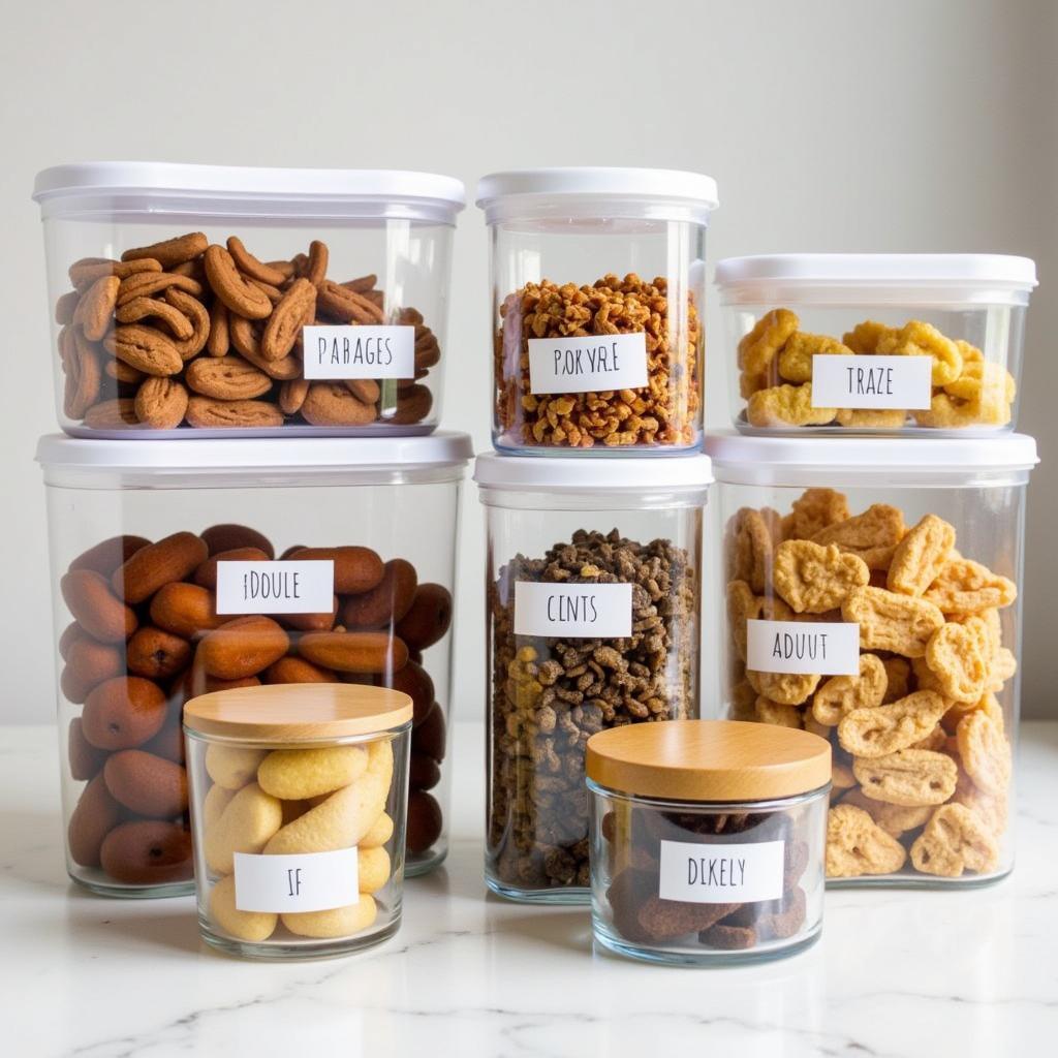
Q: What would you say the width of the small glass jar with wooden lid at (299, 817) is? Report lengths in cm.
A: 8.6 centimetres
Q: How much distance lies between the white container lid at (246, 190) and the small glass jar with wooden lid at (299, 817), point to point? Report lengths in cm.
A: 27.7 centimetres
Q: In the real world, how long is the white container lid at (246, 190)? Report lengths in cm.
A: 19.0 centimetres
